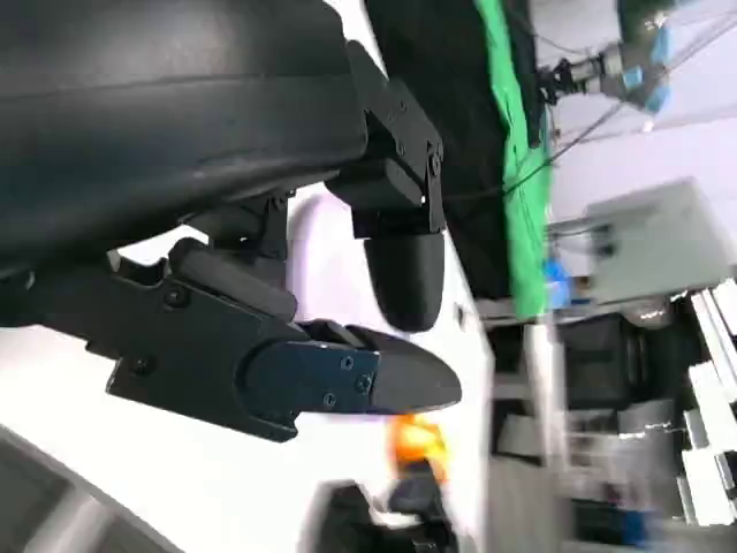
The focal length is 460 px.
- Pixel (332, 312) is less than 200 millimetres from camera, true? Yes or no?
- No
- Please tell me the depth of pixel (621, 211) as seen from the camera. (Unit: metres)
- 1.526 metres
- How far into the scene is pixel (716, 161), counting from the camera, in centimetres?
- 198.4 centimetres
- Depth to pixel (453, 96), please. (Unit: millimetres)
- 818 millimetres
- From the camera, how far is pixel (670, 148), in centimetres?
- 201.1 centimetres
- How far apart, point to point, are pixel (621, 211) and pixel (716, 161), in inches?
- 34.2 inches
